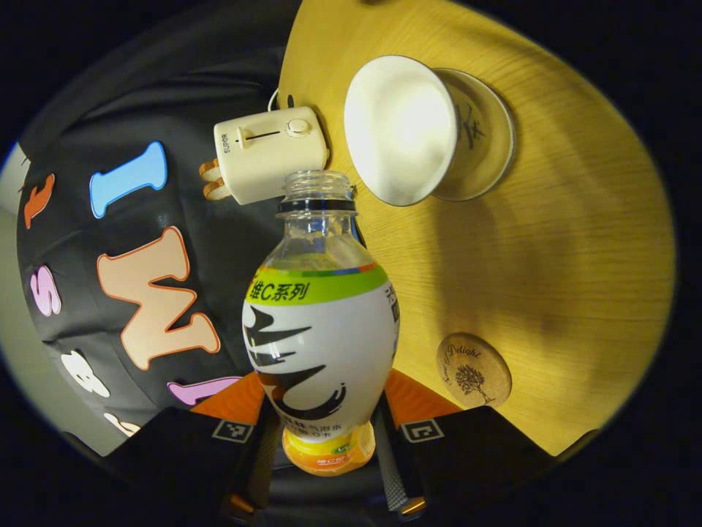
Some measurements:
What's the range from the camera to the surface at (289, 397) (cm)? 7.3 cm
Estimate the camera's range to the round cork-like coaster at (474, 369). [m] 0.185 m
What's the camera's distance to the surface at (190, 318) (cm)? 49.9 cm
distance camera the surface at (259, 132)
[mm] 277 mm
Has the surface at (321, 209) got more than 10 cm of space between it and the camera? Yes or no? no
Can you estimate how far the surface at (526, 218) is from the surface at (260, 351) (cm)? 16.1 cm
